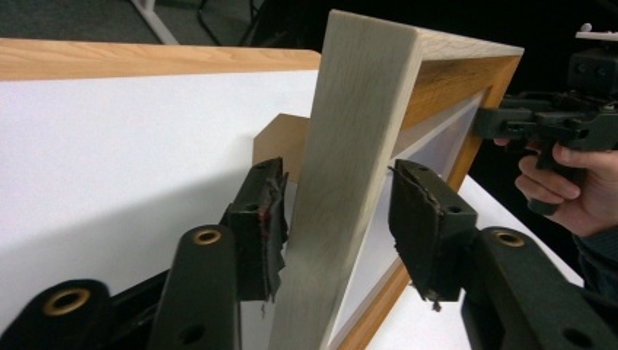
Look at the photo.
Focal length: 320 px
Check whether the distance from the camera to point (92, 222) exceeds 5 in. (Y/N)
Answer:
Y
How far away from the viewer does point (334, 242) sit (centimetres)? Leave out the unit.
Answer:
8.9
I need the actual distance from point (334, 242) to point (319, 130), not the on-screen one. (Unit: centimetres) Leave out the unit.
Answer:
3.2
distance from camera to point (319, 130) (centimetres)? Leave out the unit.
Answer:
8.4
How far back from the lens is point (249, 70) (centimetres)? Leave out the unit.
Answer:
45.4
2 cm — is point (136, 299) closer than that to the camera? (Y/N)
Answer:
N
